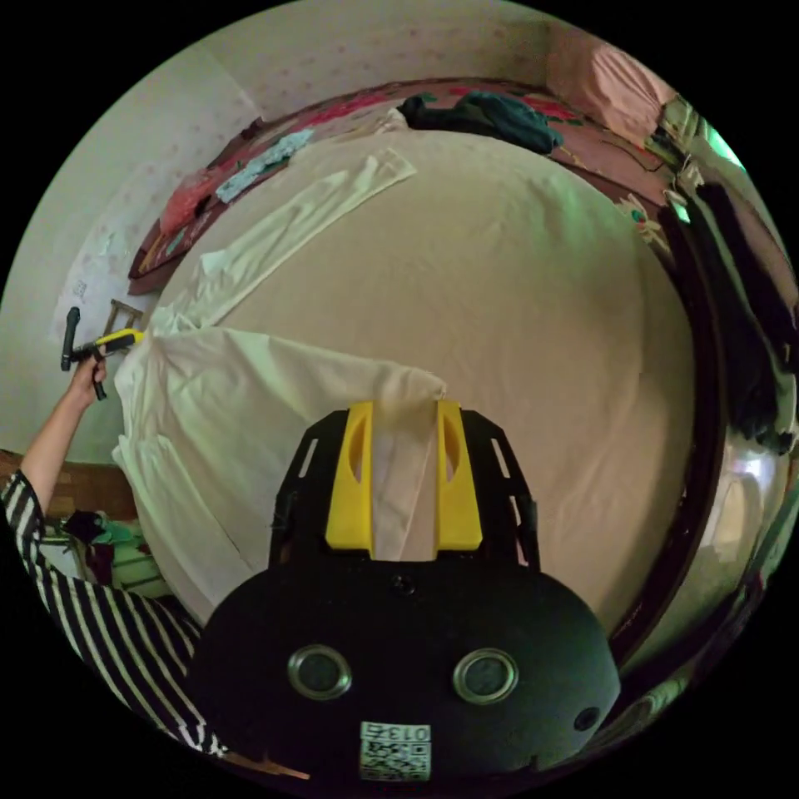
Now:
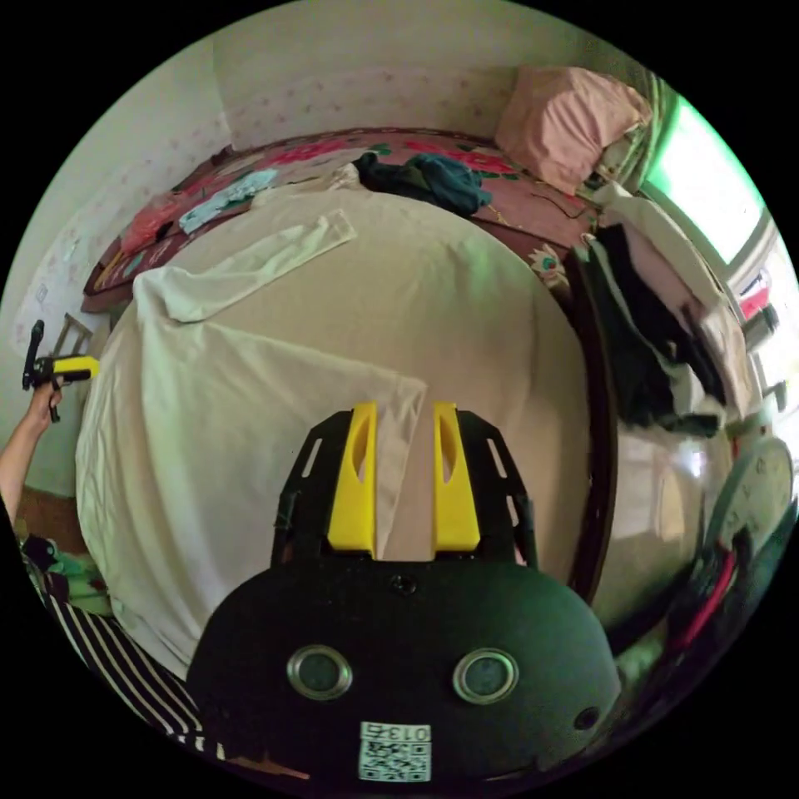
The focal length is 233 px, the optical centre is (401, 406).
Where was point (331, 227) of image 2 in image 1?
[383, 165]
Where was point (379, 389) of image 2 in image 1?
[460, 356]
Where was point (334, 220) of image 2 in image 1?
[386, 158]
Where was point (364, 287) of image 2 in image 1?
[432, 227]
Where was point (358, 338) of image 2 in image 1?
[429, 288]
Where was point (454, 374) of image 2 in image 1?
[555, 341]
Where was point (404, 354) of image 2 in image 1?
[490, 309]
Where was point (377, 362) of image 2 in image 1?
[456, 320]
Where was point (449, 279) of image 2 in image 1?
[538, 219]
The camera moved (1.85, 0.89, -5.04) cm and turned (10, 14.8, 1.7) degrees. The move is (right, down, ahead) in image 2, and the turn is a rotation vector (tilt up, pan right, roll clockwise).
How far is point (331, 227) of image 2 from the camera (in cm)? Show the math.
In image 1: (383, 165)
Lens distortion: too large to triangulate
Estimated depth ≈ 30.6 cm
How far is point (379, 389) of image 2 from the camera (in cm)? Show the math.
In image 1: (460, 356)
Lens distortion: small
With the camera's turn undone = (460, 356) rotated by (-10, -14.8, -1.7) degrees = (397, 398)
Parallax in x = 397 - 379 = 18 px
Pixels from centre = 397 - 401 = -4 px
Depth = (focal length * move right - pixels from centre * move ahead) / parallax = (233 * 1.85 - (-4) * (-5.04)) / 18 = (431.05 - 20.16) / 18 = 410.89 / 18 = 22.8 cm
